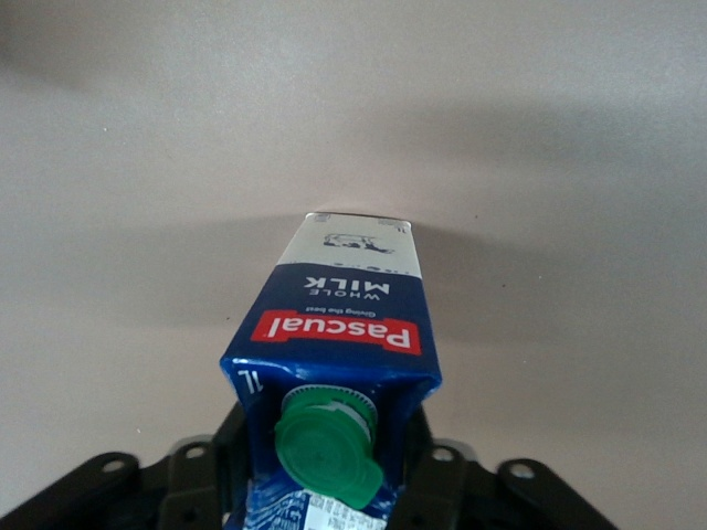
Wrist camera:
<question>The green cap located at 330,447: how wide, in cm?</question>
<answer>2.9cm</answer>
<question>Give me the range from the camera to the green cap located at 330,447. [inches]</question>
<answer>4.7in</answer>
